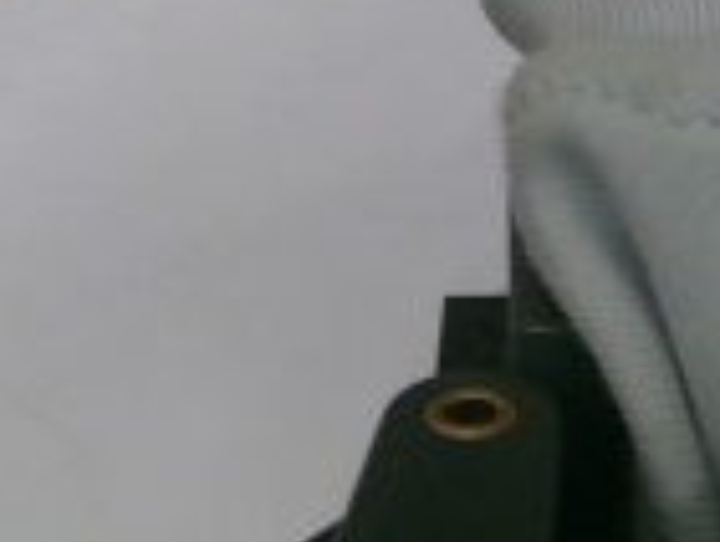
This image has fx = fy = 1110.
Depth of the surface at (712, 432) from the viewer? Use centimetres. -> 7.9cm
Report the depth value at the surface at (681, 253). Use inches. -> 3.1in
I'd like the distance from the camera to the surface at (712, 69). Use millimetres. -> 79mm
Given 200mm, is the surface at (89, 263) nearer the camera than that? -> nope
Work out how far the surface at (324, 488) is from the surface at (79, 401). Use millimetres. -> 73mm
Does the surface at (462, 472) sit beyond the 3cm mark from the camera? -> yep
